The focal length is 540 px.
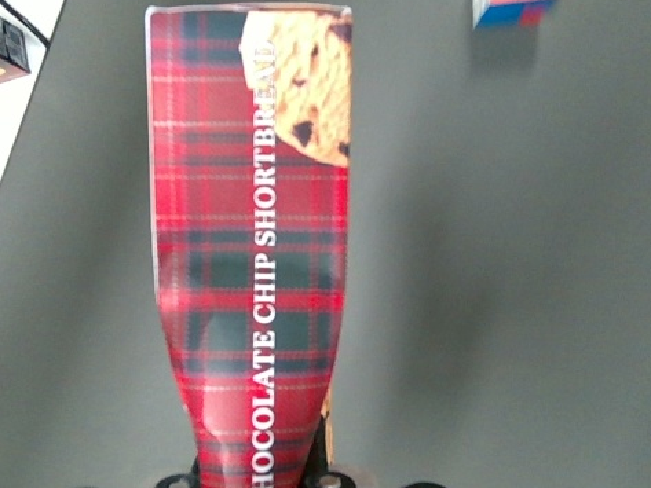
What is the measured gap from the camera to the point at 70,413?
49.5 cm

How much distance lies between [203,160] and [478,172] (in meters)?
0.40

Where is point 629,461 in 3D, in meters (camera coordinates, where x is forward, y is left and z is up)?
(0.467, -0.265, -0.190)

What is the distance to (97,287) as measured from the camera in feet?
1.61

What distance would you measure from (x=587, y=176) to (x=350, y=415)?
29.3 cm

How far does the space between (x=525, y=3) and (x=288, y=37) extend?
40.6 cm

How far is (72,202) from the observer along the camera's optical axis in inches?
19.37

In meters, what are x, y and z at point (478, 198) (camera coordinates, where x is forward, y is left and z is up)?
(0.471, -0.132, 0.039)

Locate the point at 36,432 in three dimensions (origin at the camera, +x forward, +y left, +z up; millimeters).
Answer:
(497, 281, -183)

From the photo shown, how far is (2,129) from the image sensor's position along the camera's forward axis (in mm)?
495

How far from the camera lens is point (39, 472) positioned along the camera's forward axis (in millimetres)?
498

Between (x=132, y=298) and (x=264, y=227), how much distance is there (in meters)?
0.42

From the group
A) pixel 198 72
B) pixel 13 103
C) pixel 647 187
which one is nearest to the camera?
pixel 198 72

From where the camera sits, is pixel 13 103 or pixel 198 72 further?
pixel 13 103

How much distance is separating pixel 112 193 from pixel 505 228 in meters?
0.36

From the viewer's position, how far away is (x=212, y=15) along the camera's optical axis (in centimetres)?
10.3

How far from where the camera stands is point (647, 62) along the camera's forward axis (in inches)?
18.19

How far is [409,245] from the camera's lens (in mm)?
475

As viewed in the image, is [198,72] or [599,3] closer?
[198,72]

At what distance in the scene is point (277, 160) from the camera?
4.16 inches

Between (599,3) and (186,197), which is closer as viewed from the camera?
(186,197)

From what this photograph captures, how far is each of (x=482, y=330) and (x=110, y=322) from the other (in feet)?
1.12

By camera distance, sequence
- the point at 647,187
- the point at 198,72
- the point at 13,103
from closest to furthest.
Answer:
the point at 198,72
the point at 647,187
the point at 13,103
